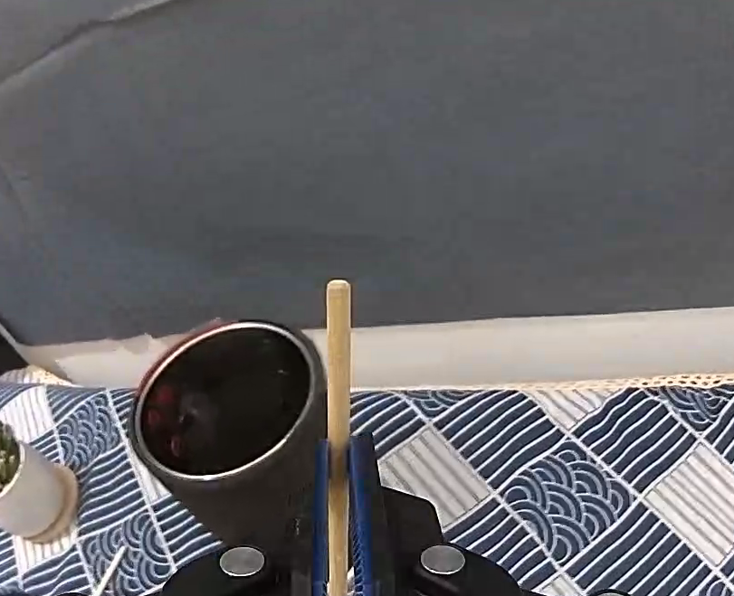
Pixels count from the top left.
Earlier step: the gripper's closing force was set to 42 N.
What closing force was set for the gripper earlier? 42 N
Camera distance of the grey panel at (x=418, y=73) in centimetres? about 32.0 cm
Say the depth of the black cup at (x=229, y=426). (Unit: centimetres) about 33.4 cm
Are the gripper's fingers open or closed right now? The gripper is closed around a thin wooden stick.
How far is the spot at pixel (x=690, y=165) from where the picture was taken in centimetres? about 32.8 cm
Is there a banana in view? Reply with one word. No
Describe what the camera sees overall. A gripper with blue pads is over a table covered with a blue and white patterned cloth, with a thin wooden stick upright between its fingers. A dark cup with a shiny rim is beside it, and part of a small white pot with a green plant shows at the left edge. A large plain grey surface fills the background.
